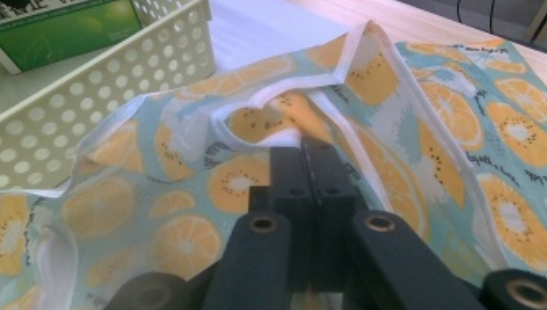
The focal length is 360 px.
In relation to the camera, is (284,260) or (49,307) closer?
(284,260)

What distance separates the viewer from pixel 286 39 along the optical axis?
0.356 m

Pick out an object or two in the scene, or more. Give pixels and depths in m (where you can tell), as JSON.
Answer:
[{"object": "held box", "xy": [44, 4], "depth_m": 0.322}, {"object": "cloth bag", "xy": [444, 115]}, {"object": "basket", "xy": [85, 105], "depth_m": 0.246}]

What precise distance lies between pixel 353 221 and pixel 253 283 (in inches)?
1.05

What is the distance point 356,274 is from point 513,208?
193 mm

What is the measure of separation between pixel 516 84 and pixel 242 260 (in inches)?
12.01

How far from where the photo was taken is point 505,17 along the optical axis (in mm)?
1298

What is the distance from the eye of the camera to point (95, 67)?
23.5 cm

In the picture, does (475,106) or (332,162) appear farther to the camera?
(475,106)

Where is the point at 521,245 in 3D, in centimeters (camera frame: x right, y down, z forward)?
(14.3, 5.2, 20.7)

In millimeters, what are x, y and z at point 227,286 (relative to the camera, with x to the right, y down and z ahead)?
(-7, 20, 55)

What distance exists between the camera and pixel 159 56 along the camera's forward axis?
27.1cm

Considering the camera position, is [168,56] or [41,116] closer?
[41,116]

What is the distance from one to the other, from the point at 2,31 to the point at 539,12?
4.778 ft

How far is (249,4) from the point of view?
0.398 meters

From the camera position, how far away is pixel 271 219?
0.072m

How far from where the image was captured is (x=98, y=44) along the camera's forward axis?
0.375 m

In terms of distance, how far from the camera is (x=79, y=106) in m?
0.243
